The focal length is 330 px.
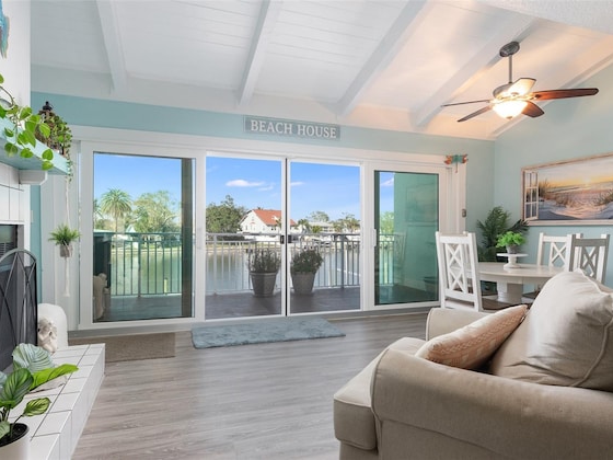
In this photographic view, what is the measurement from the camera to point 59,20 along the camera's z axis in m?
2.68

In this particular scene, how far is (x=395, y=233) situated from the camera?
445cm

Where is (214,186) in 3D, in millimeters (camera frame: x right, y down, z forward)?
(-1484, -691, 5217)

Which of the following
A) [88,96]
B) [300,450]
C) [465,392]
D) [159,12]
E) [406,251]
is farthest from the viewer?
[406,251]

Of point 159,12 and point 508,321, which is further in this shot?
point 159,12

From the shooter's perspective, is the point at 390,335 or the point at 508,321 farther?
the point at 390,335

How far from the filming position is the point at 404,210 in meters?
4.50

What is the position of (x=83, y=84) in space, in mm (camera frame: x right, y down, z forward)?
(-2197, -1429, 3164)

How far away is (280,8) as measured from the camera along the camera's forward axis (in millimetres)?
2562

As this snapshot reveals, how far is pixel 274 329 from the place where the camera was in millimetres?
3545

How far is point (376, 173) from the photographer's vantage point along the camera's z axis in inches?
169

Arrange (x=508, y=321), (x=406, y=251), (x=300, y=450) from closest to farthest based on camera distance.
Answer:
(x=508, y=321), (x=300, y=450), (x=406, y=251)

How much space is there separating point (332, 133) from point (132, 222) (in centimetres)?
249

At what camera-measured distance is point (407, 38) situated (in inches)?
115

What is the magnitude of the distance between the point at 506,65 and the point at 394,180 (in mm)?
1689

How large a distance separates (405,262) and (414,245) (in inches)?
10.0

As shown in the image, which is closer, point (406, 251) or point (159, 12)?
point (159, 12)

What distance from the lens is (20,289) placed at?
1.86m

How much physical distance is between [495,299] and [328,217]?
2.79 meters

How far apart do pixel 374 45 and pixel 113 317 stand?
3.78 meters

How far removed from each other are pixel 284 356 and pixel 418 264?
254 centimetres

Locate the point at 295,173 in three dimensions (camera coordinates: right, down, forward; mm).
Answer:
(-179, -843, 4930)

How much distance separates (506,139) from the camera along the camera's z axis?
4700mm
